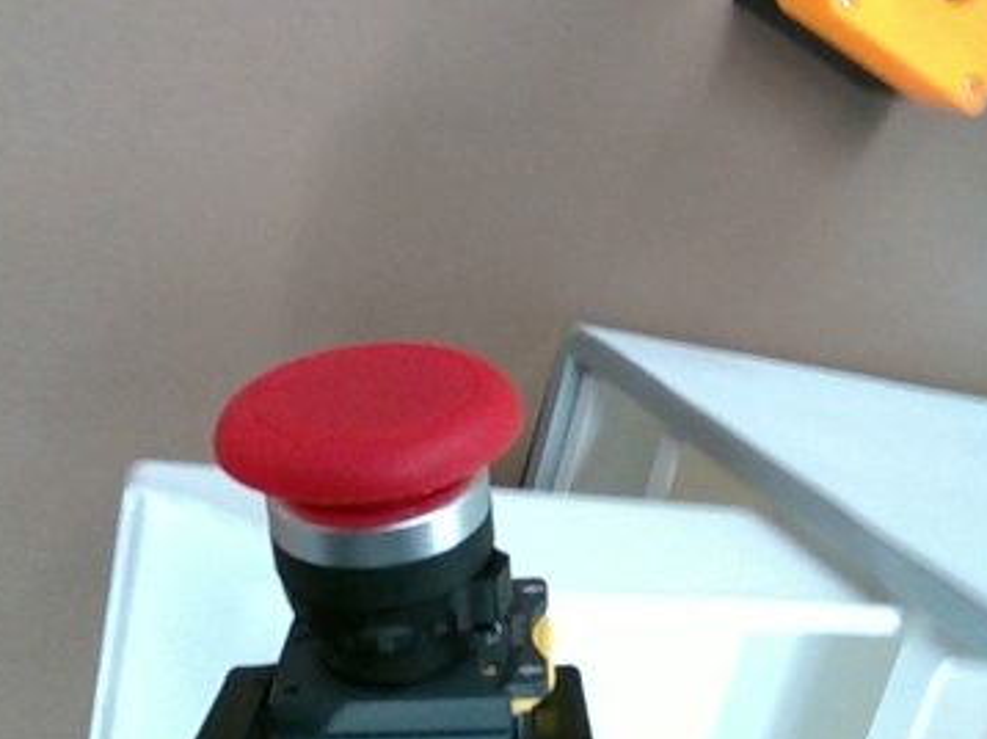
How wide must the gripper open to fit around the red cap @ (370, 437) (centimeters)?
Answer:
3.9 centimeters
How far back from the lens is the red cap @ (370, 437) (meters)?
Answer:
0.134 meters
